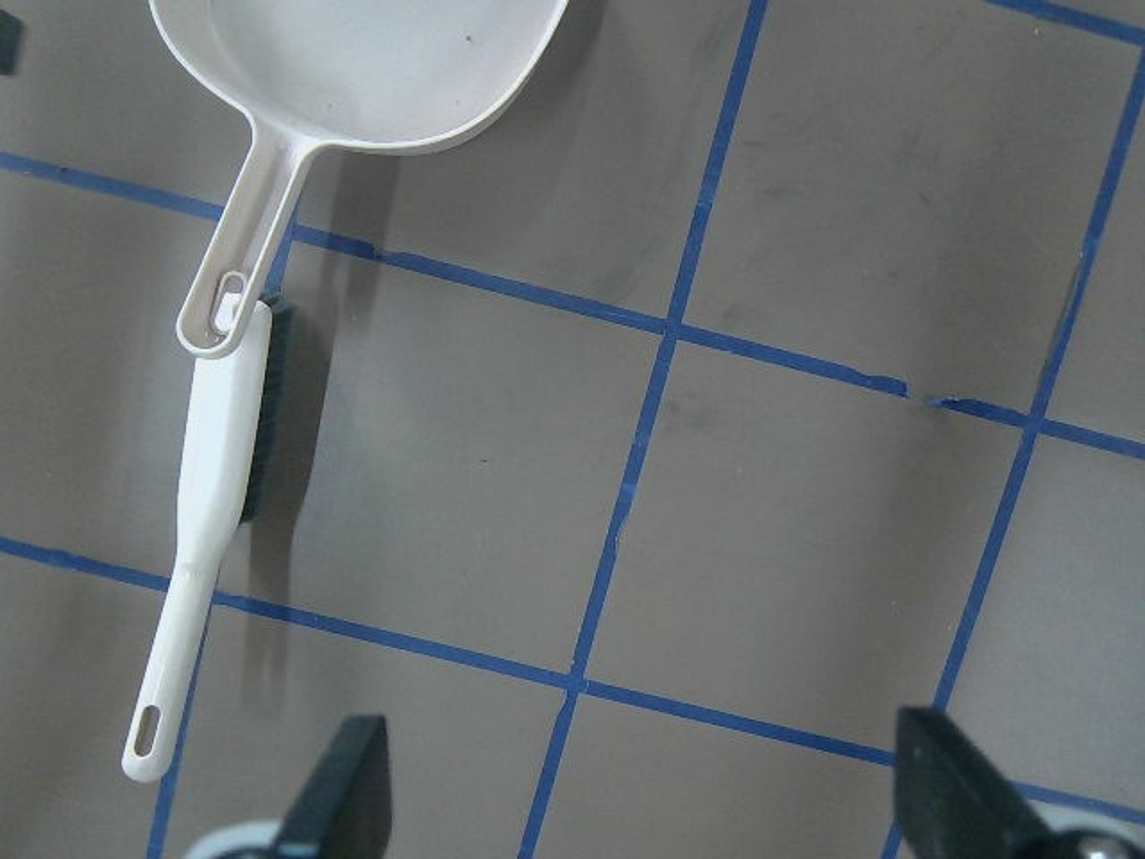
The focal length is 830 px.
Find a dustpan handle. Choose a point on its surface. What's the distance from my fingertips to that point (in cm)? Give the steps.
Where the fingertips would meet: pixel (637, 729), depth: about 16.0 cm
Dustpan handle: pixel (253, 224), depth: about 43.5 cm
Forward = object depth - fingertip depth = 43.5 - 16.0 = 27.5 cm
Right of the fingertips: about -18.1 cm
Down from the fingertips: about -16.5 cm
Distance = sqrt(forward^2 + right^2 + down^2) = sqrt(27.5^2 + (-18.1)^2 + (-16.5)^2) = 36.8 cm
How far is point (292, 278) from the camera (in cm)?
51.2
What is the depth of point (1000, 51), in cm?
49.7
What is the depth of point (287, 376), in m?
0.519
